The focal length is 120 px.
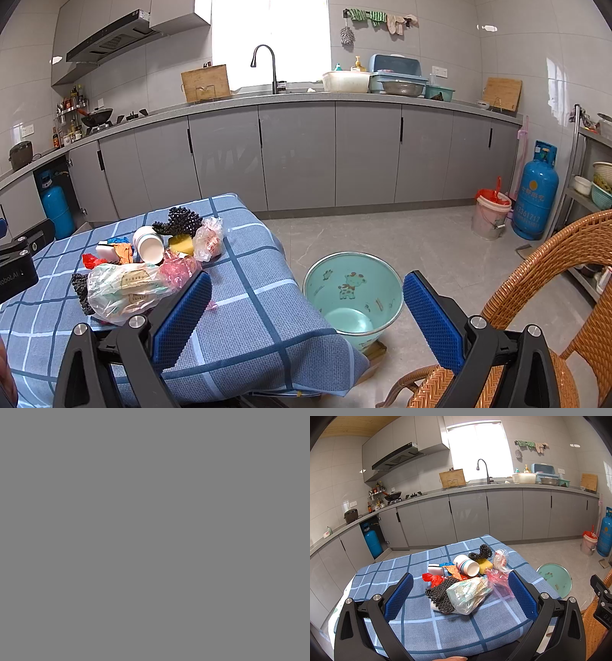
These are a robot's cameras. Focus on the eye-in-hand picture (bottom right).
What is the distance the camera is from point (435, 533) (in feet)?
5.05

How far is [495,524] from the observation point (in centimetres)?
133.9

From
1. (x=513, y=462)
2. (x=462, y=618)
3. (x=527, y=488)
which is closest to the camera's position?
(x=462, y=618)

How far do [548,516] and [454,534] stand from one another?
1258mm

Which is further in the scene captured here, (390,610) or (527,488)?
(527,488)

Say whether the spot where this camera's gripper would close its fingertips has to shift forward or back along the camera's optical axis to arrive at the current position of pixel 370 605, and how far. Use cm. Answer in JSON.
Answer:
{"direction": "back", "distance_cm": 7.8}

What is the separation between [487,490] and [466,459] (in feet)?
2.67

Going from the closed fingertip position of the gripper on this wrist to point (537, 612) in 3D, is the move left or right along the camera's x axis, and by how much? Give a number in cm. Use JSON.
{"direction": "right", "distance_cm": 5.2}

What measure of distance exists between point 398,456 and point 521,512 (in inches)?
75.24

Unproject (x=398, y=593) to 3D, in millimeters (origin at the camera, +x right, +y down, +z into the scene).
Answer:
(-50, 44, 78)

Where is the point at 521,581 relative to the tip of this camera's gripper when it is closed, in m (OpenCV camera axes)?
(0.053, 0.001, -0.046)

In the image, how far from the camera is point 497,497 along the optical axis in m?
1.18

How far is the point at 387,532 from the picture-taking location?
5.591 feet

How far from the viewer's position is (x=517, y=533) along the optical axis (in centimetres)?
132.8

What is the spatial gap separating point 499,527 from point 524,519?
33.3 centimetres

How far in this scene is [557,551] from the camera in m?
1.08

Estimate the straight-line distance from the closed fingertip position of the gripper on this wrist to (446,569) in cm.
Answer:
35.5

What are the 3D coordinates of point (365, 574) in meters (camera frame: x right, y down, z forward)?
(-0.555, 0.203, 0.500)

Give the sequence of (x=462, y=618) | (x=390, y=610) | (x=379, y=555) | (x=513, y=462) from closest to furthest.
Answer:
(x=390, y=610) < (x=462, y=618) < (x=513, y=462) < (x=379, y=555)

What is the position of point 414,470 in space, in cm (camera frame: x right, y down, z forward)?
(-81.7, -123.2, 169.4)

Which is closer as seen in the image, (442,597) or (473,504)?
(442,597)

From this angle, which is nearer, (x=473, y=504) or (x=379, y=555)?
(x=473, y=504)

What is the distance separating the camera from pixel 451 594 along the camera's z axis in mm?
244

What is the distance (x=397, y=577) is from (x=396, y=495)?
1.65 m

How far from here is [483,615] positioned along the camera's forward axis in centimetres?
26.3

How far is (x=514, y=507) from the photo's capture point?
1.19 meters

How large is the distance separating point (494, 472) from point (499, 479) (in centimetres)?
15.4
